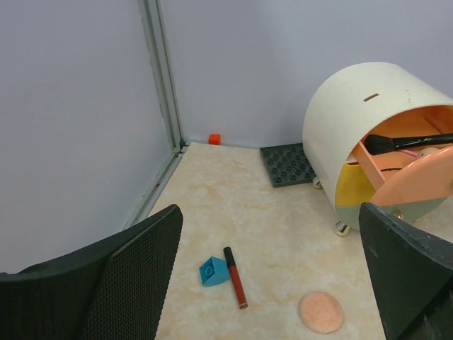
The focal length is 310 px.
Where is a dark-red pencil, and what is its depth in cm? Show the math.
Position in the image: (239, 290)
Edges: (226, 246), (244, 308)
Size in the image = sqrt((244 - 226)**2 + (308 - 246)**2) = 65 px
Real size ~ 10.3 cm
Depth = focal length * real size / size in the image = 310 * 10.3 / 65 = 49.1 cm
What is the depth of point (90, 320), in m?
0.07
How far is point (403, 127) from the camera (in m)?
0.49
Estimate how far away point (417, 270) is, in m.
0.09
